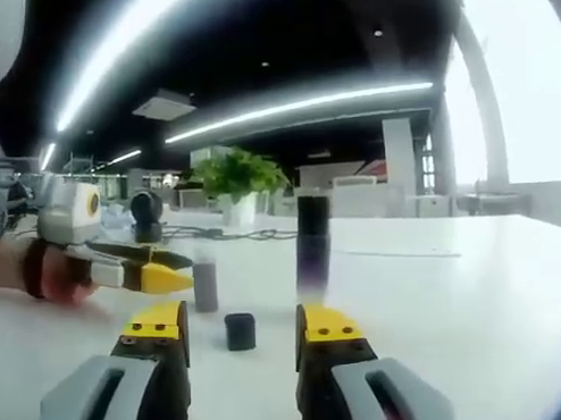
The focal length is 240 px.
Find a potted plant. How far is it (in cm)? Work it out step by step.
Location: (233, 177)
Endpoints: (217, 198), (274, 163)
Span in pixels = √((274 − 217)² + (198 − 163)²) = 67 px
Physical span ≈ 26.9 cm
Depth = focal length × physical span ÷ span in pixels = 240 × 26.9 ÷ 67 = 96.4 cm
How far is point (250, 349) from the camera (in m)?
0.164
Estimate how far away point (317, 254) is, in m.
0.202
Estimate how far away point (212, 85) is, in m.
3.374
